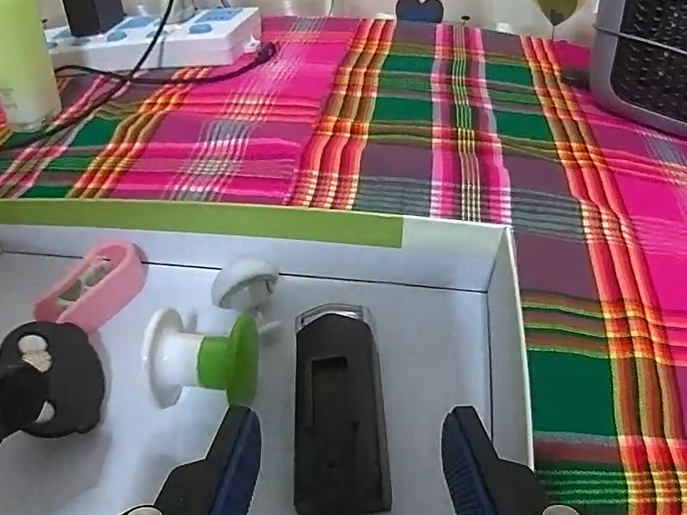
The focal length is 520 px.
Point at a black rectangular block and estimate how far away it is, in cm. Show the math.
Pixel: (340, 412)
Opposite edges: (295, 416), (383, 411)
Apparent size = √((383 − 295)² + (416 − 411)²) = 88 px
Physical size ≈ 2.5 cm
Distance = focal length × physical size ÷ apparent size = 520 × 2.5 ÷ 88 = 14.8 cm
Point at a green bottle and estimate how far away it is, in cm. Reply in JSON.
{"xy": [13, 33], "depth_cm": 26.2}
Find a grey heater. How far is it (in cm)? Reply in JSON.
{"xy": [676, 50], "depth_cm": 24.7}
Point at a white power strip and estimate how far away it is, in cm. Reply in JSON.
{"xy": [159, 37], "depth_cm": 35.3}
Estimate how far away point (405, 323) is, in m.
0.188
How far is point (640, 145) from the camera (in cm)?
28.3
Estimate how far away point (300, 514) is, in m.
0.137
